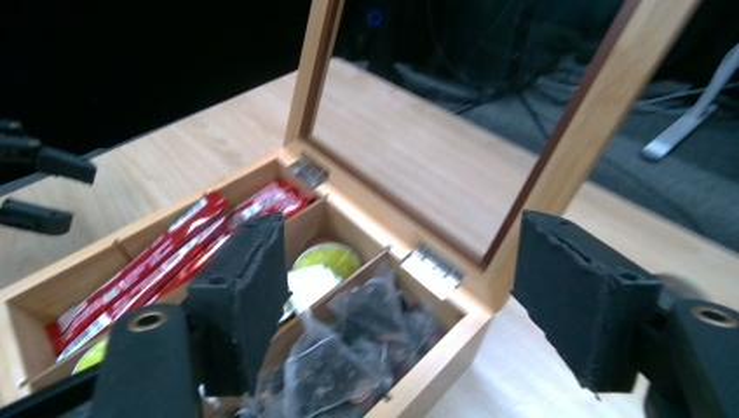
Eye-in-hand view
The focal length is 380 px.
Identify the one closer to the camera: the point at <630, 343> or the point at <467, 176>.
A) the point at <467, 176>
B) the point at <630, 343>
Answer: B
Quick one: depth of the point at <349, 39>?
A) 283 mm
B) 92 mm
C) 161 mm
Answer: A
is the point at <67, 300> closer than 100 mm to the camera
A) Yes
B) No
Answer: B
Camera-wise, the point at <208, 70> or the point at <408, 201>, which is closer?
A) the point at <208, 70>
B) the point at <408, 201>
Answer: B
